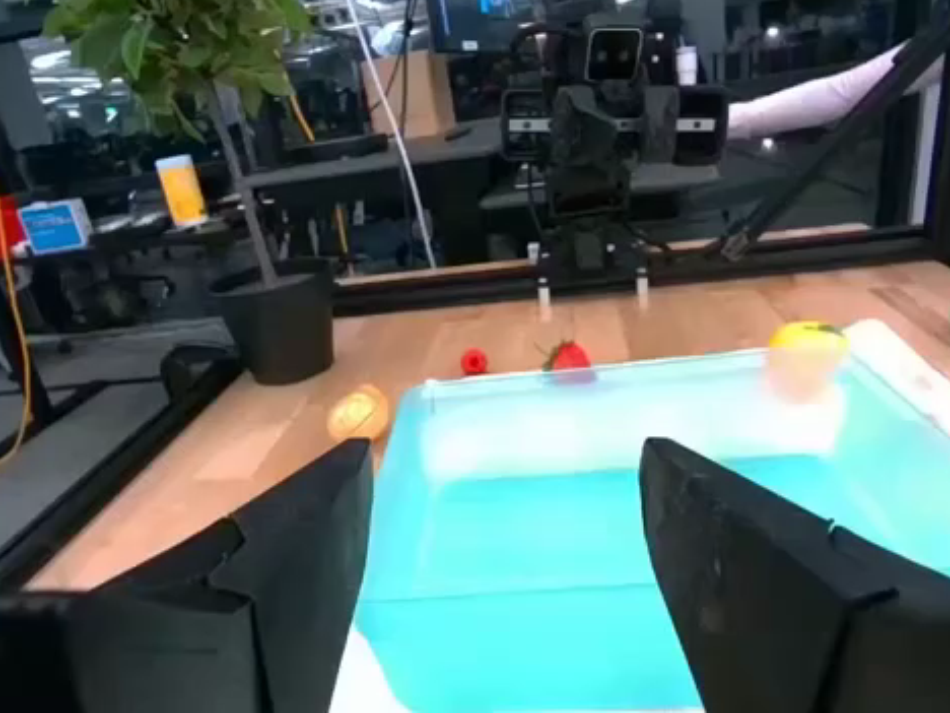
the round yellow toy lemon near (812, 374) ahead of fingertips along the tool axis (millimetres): 254
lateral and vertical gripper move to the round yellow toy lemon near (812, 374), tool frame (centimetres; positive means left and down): -19.7, 8.4
